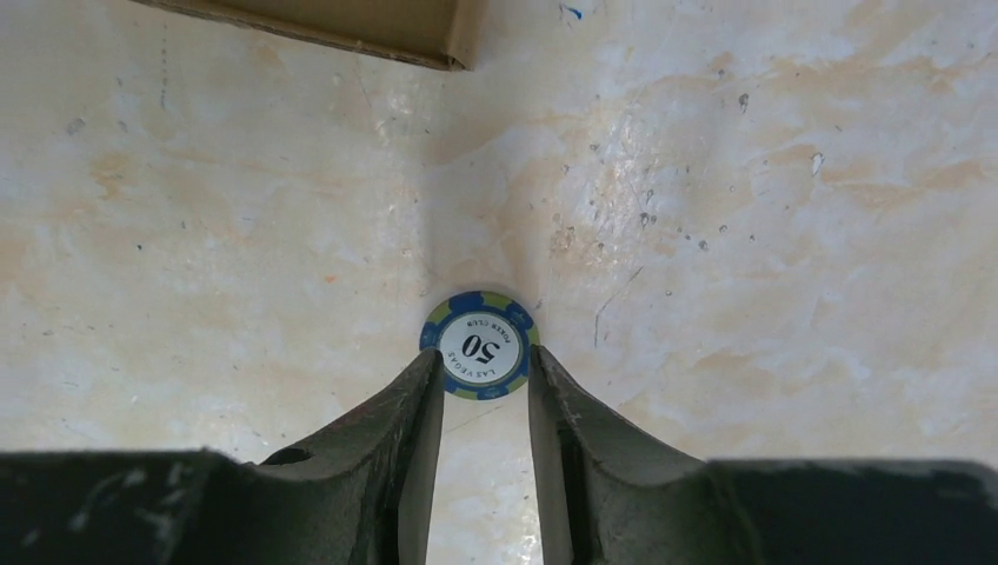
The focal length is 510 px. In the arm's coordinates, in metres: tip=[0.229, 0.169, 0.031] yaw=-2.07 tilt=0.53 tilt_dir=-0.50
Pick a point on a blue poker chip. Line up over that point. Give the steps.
Blue poker chip: at (479, 326)
Spot straight below the gripper: (486, 331)
Gap right in the picture ≈ -0.003 m
Gap up in the picture ≈ 0.002 m
Picture right, in the arm's axes = (cos(yaw), sin(yaw)) = (cos(-2.07), sin(-2.07)) = (-0.479, -0.878)
Picture up, in the arm's axes = (-sin(yaw), cos(yaw)) = (0.878, -0.479)
Move = gap right × picture right + gap up × picture up = -0.003 × (-0.479, -0.878) + 0.002 × (0.878, -0.479) = (0.003, 0.002) m
Target = tip + move = (0.229, 0.169) + (0.003, 0.002) = (0.232, 0.171) m
Length of the move = √(0.003² + 0.002²) = 0.004 m
Already lined up (within 0.02 m)? 0.004 < 0.02, so yes
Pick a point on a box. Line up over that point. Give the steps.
Box: at (420, 32)
Spot straight below the gripper: (486, 331)
Gap right in the picture ≈ -0.018 m
Gap up in the picture ≈ 0.087 m
Picture right, in the arm's axes = (cos(yaw), sin(yaw)) = (cos(-2.07), sin(-2.07)) = (-0.479, -0.878)
Picture up, in the arm's axes = (-sin(yaw), cos(yaw)) = (0.878, -0.479)
Move = gap right × picture right + gap up × picture up = -0.018 × (-0.479, -0.878) + 0.087 × (0.878, -0.479) = (0.085, -0.026) m
Target = tip + move = (0.229, 0.169) + (0.085, -0.026) = (0.314, 0.143) m
Length of the move = √(0.085² + (-0.026)²) = 0.089 m
Already lined up (within 0.02 m)? 0.089 ≥ 0.02, so no
